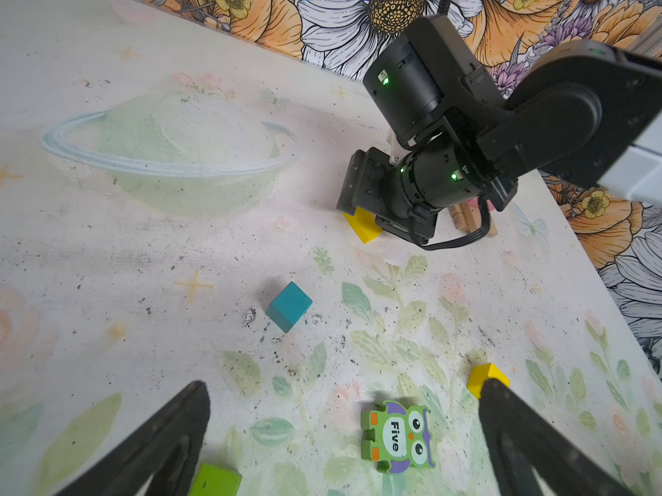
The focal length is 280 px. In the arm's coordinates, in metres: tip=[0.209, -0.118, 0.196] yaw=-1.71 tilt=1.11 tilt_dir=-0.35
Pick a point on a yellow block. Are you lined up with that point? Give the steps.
Yellow block: at (490, 369)
Going straight down, the gripper lands at: (255, 426)
Error right in the image ≈ 0.258 m
Error up in the image ≈ 0.055 m
Image right, in the arm's axes = (cos(yaw), sin(yaw)) = (cos(-1.71), sin(-1.71)) = (-0.139, -0.990)
Image up, in the arm's axes = (-sin(yaw), cos(yaw)) = (0.990, -0.139)
Move = error right * image right + error up * image up = 0.258 * (-0.139, -0.990) + 0.055 * (0.990, -0.139) = (0.019, -0.263) m
New position = tip + move = (0.209, -0.118) + (0.019, -0.263) = (0.228, -0.381) m
Distance to move = sqrt(0.019^2 + (-0.263)^2) = 0.264 m
Lined up (within 0.02 m)? 0.264 >= 0.02, so no
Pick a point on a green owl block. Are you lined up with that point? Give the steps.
Green owl block: at (396, 445)
Going straight down, the gripper lands at: (255, 426)
Error right in the image ≈ 0.127 m
Error up in the image ≈ -0.013 m
Image right, in the arm's axes = (cos(yaw), sin(yaw)) = (cos(-1.71), sin(-1.71)) = (-0.139, -0.990)
Image up, in the arm's axes = (-sin(yaw), cos(yaw)) = (0.990, -0.139)
Move = error right * image right + error up * image up = 0.127 * (-0.139, -0.990) + (-0.013) * (0.990, -0.139) = (-0.031, -0.124) m
New position = tip + move = (0.209, -0.118) + (-0.031, -0.124) = (0.178, -0.242) m
Distance to move = sqrt((-0.031)^2 + (-0.124)^2) = 0.128 m
Lined up (within 0.02 m)? 0.128 >= 0.02, so no
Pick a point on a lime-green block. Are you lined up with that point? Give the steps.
Lime-green block: at (219, 478)
Going straight down, the gripper lands at: (255, 426)
Error right in the image ≈ -0.022 m
Error up in the image ≈ -0.029 m
Image right, in the arm's axes = (cos(yaw), sin(yaw)) = (cos(-1.71), sin(-1.71)) = (-0.139, -0.990)
Image up, in the arm's axes = (-sin(yaw), cos(yaw)) = (0.990, -0.139)
Move = error right * image right + error up * image up = -0.022 * (-0.139, -0.990) + (-0.029) * (0.990, -0.139) = (-0.026, 0.026) m
New position = tip + move = (0.209, -0.118) + (-0.026, 0.026) = (0.183, -0.092) m
Distance to move = sqrt((-0.026)^2 + 0.026^2) = 0.037 m
Lined up (within 0.02 m)? 0.037 >= 0.02, so no
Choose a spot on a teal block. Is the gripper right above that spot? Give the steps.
Teal block: at (291, 304)
Going straight down, the gripper lands at: (255, 426)
Error right in the image ≈ 0.013 m
Error up in the image ≈ 0.092 m
Image right, in the arm's axes = (cos(yaw), sin(yaw)) = (cos(-1.71), sin(-1.71)) = (-0.139, -0.990)
Image up, in the arm's axes = (-sin(yaw), cos(yaw)) = (0.990, -0.139)
Move = error right * image right + error up * image up = 0.013 * (-0.139, -0.990) + 0.092 * (0.990, -0.139) = (0.089, -0.026) m
New position = tip + move = (0.209, -0.118) + (0.089, -0.026) = (0.298, -0.144) m
Distance to move = sqrt(0.089^2 + (-0.026)^2) = 0.093 m
Lined up (within 0.02 m)? 0.093 >= 0.02, so no
